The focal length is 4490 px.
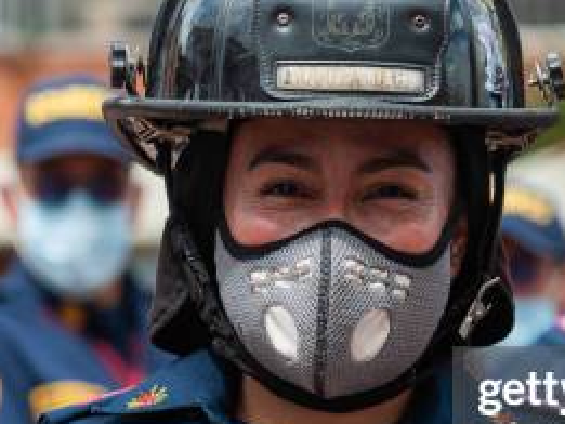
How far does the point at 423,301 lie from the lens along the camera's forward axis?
5.35 metres

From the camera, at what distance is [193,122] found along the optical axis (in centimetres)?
559

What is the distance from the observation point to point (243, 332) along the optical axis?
5.42 meters

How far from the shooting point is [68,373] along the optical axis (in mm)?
11472

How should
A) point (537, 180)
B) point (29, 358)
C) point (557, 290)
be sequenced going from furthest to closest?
point (537, 180) → point (557, 290) → point (29, 358)

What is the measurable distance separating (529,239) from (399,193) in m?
8.63

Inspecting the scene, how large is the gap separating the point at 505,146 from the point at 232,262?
0.49m

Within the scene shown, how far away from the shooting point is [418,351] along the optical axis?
5.39 metres

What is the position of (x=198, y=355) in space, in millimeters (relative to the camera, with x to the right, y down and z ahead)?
(-107, 183, 5703)

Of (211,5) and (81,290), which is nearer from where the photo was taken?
(211,5)

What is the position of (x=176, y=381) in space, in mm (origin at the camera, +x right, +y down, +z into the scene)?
(-132, 211, 5580)

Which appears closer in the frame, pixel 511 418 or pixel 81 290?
pixel 511 418

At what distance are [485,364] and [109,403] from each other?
53cm

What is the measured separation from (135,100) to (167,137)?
227 millimetres

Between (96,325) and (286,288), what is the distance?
6757mm

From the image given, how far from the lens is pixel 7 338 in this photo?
11.5 metres

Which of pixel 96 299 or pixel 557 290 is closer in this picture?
pixel 96 299

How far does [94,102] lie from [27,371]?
875 mm

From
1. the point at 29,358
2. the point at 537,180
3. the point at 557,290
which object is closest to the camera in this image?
the point at 29,358

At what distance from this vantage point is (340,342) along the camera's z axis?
527 centimetres

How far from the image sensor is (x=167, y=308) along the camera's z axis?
19.1ft

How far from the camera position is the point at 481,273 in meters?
5.69

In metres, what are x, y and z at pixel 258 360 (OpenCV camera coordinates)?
(-0.03, 0.18, 5.40)
